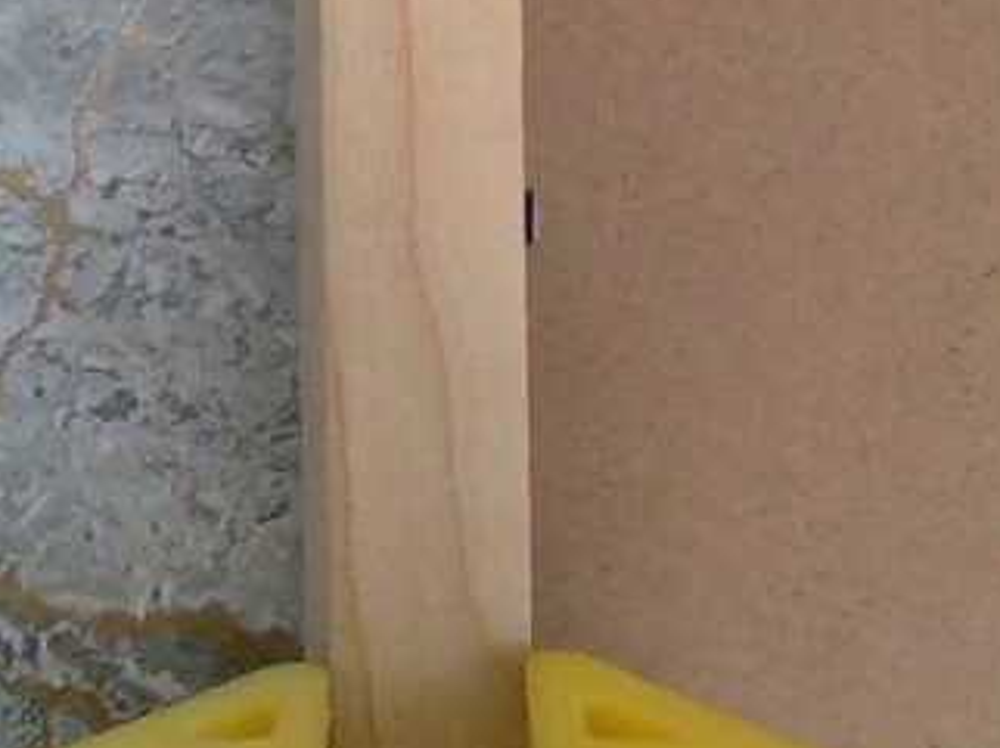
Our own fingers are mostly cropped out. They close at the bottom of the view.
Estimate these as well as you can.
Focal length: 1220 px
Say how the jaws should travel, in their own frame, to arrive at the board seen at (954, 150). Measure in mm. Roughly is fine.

right by 48, up by 34 and forward by 38

